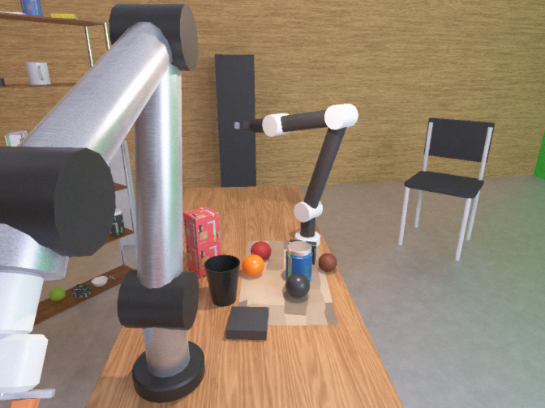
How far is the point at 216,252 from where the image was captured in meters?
1.096

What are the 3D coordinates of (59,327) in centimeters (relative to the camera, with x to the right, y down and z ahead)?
(-102.1, 59.5, 180.6)

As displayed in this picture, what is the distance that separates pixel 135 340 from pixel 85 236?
57.4 cm

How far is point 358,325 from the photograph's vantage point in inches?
34.83

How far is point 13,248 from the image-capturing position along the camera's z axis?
31.2 centimetres

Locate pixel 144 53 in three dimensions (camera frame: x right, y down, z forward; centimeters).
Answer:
(-18.0, -21.3, 52.8)

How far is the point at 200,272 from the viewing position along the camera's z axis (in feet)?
3.538

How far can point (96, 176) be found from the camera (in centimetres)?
37.1

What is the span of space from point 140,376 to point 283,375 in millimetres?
273

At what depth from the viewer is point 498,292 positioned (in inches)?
80.84

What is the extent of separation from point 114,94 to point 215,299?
0.628 m

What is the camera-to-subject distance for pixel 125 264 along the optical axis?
2.359 metres

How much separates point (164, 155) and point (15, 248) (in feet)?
1.086

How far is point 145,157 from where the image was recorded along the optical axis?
2.023ft

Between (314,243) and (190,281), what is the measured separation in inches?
21.85

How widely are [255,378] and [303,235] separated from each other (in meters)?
0.593

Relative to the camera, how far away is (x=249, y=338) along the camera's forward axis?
83.8 cm

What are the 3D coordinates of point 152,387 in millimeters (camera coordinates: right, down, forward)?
(-217, 332, 675)
